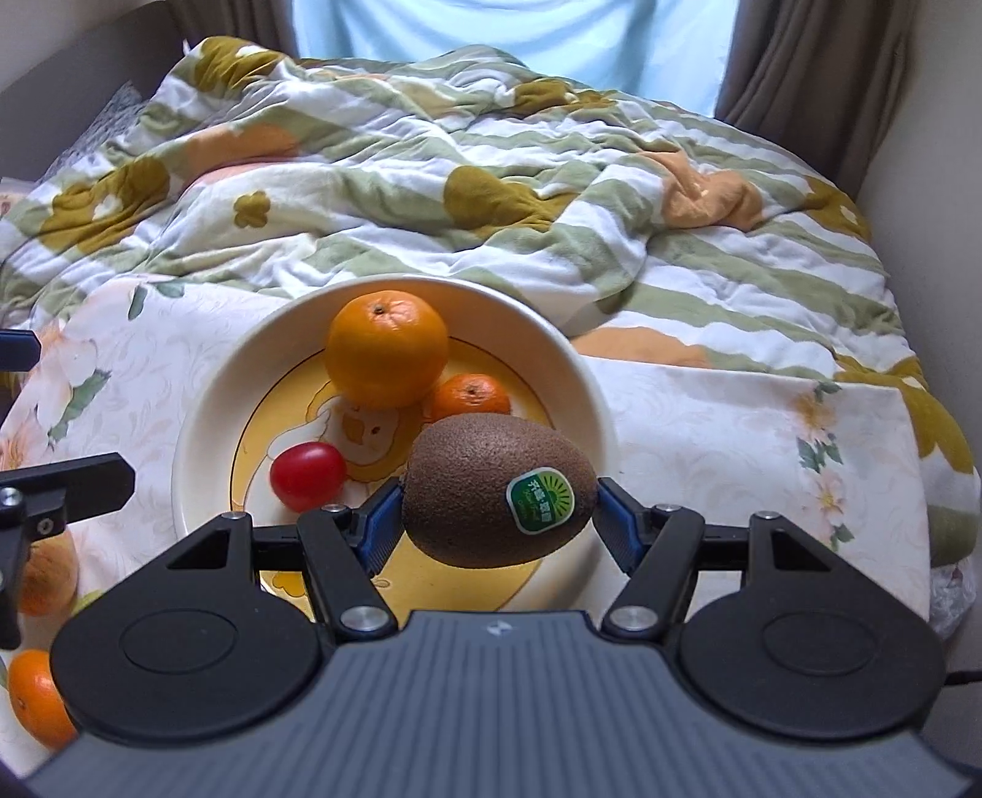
Q: The brown kiwi: how wide (m)? Round it. Use a full sentence.
A: Edge to edge, the brown kiwi spans 0.05 metres.
Q: Of the two, the cream bowl and the brown kiwi, which is closest to the camera? Use a full sentence.
A: In the comparison between the cream bowl and the brown kiwi, the closer to the camera is the brown kiwi.
Q: Looking at this photo, what's the depth of the small mandarin (m)? Round it. Use a full sentence.
A: The estimated depth of the small mandarin from the camera is 0.19 metres.
Q: distance between the cream bowl at (203, 406) and the brown kiwi at (491, 498) (m)? Round it. Use a full sentence.
A: Measured in 3D, the distance from the cream bowl to the brown kiwi is 0.16 metres.
Q: How far does the red cherry tomato lie from the point of view of this shot (m)? Round it. Use a full sentence.
A: The z-distance from the camera to the red cherry tomato is 0.18 metres.
